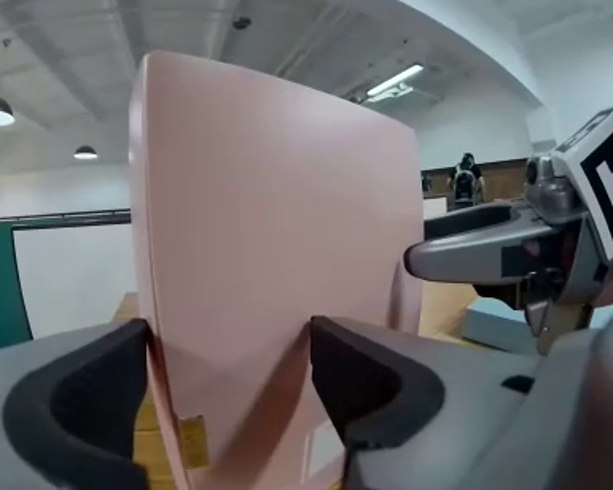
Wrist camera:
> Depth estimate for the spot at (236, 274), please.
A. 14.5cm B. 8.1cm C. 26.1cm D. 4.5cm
B
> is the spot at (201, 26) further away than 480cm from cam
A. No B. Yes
A
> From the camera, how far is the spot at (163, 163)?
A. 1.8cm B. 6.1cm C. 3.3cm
B
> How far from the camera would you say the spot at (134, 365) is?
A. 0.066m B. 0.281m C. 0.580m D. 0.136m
A
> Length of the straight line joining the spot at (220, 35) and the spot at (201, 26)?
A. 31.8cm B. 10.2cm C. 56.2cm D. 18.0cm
A
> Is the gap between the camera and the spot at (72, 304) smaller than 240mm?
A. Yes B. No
B
